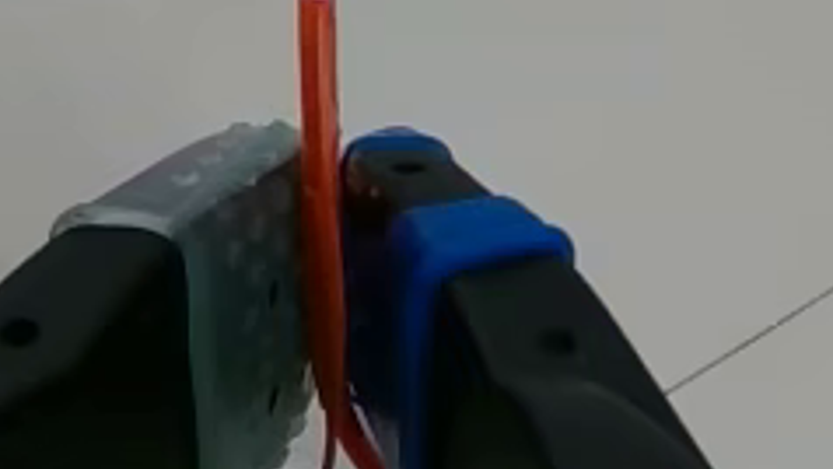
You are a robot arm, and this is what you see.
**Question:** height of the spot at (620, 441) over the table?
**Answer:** 0.204m

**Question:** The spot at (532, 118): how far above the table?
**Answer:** 0.000m

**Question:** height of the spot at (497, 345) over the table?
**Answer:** 0.197m

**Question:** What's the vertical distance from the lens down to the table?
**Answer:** 0.278m

